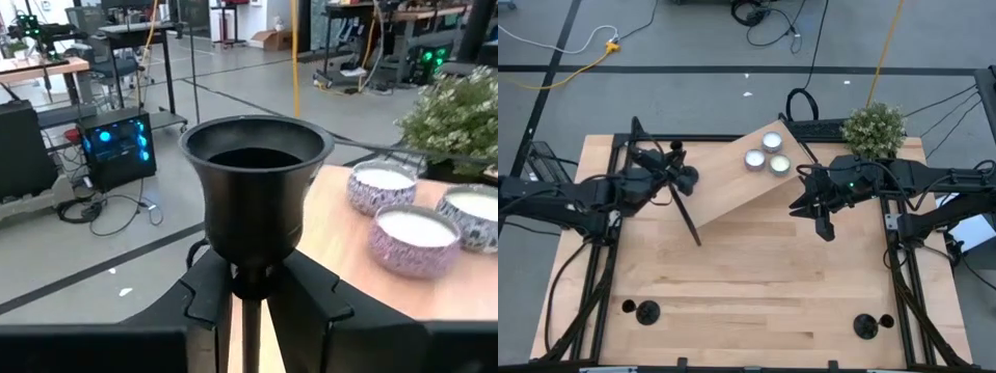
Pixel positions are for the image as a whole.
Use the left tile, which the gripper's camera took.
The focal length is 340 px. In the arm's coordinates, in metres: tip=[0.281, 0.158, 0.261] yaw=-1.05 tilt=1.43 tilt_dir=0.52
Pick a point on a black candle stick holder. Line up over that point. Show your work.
Black candle stick holder: at (257, 177)
Where the gripper would land: (243, 249)
Error right in the picture ≈ -0.001 m
Error up in the picture ≈ -0.025 m (as if seen from straight overhead; perspective puts the point's pixel above the landing spot)
Picture right, in the arm's axes = (cos(yaw), sin(yaw)) = (cos(-1.05), sin(-1.05)) = (0.498, -0.867)
Picture up, in the arm's axes = (-sin(yaw), cos(yaw)) = (0.867, 0.498)
Move = error right · picture right + error up · picture up = -0.001 · (0.498, -0.867) + (-0.025) · (0.867, 0.498) = (-0.022, -0.012) m
Target = tip + move = (0.281, 0.158) + (-0.022, -0.012) = (0.259, 0.146) m
Distance to move = √((-0.022)² + (-0.012)²) = 0.025 m
Lined up to begin with (within 0.02 m)? 0.025 ≥ 0.02, so no
